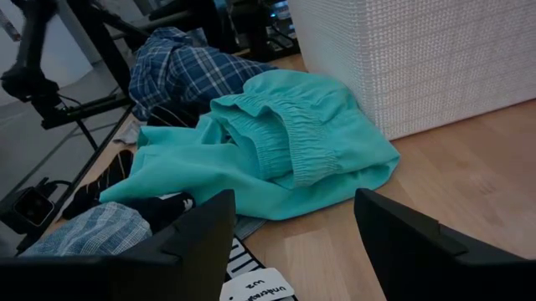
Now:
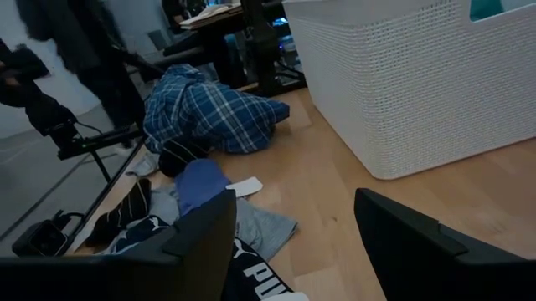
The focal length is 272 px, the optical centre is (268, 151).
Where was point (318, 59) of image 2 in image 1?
[312, 17]
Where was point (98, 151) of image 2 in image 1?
[84, 120]
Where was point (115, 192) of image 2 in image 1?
[102, 160]
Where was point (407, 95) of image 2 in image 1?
[404, 51]
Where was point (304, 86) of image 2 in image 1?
[297, 51]
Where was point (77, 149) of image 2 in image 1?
[62, 118]
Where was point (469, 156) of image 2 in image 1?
[464, 119]
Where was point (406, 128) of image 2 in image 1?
[402, 87]
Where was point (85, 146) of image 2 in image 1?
[69, 115]
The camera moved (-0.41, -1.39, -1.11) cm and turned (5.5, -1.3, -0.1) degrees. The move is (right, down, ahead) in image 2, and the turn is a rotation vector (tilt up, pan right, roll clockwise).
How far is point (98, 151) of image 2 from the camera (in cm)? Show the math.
Same point in image 1: (84, 120)
Lens distortion: small
With the camera's turn undone = (84, 120) rotated by (-5.5, 1.3, 0.1) degrees = (94, 146)
Shift in y = 146 - 151 = -5 px, too small to triangulate
Depth by eye ≈ 81.2 cm
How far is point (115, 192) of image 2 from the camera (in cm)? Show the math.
Same point in image 1: (102, 160)
Lens distortion: small
With the camera's turn undone = (102, 160) rotated by (-5.5, 1.3, 0.1) degrees = (109, 186)
Shift in x = 109 - 115 = -6 px, too small to triangulate
Depth by eye ≈ 52.8 cm
